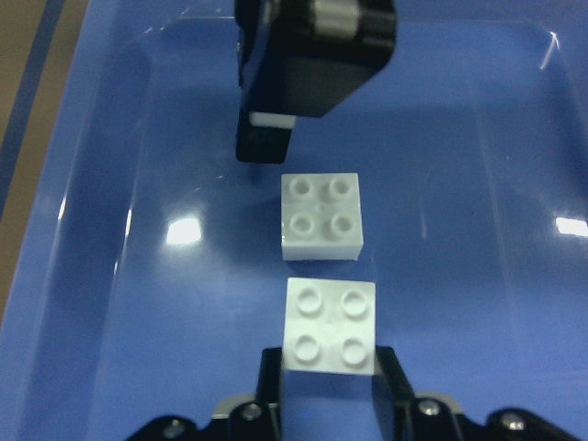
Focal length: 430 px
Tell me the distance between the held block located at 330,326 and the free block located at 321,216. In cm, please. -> I'd say 4.3 centimetres.
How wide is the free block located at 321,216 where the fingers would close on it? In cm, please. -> The free block located at 321,216: about 3.2 centimetres.
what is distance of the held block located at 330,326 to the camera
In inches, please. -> I'd estimate 5.8 inches.
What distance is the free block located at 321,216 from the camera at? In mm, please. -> 168 millimetres.
